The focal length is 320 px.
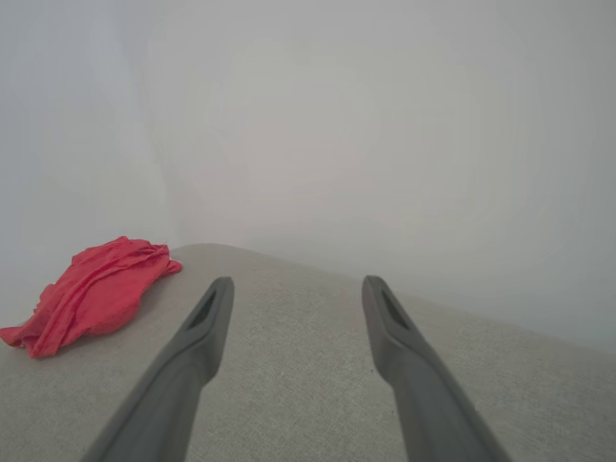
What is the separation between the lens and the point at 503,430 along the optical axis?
0.236 metres

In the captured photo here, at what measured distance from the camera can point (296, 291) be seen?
418mm

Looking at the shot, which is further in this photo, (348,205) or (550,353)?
(348,205)

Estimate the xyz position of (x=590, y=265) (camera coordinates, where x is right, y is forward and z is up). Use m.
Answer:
(0.344, 0.398, -0.042)

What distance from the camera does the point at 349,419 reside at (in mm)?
250

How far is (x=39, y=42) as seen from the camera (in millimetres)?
659

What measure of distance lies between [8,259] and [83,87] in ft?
1.510

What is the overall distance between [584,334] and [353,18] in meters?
0.524

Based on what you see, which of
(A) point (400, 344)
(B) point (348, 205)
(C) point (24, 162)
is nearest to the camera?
(A) point (400, 344)

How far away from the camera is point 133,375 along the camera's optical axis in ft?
1.023

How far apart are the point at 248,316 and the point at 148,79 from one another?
66.9cm

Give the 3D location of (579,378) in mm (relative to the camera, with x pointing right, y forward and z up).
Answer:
(234, 279, -127)

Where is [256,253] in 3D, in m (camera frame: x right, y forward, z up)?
(-0.086, 0.535, -0.038)

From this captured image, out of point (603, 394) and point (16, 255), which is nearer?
point (603, 394)

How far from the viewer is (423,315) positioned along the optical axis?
367 millimetres

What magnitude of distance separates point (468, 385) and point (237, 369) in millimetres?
205

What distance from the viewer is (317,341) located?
330mm

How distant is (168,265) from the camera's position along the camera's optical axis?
492mm

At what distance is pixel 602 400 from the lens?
257 millimetres

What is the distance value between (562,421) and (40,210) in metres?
1.010

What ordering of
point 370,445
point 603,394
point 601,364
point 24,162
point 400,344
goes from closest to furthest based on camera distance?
1. point 400,344
2. point 370,445
3. point 603,394
4. point 601,364
5. point 24,162

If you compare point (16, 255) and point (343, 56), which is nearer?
point (343, 56)

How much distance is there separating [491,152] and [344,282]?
247 millimetres
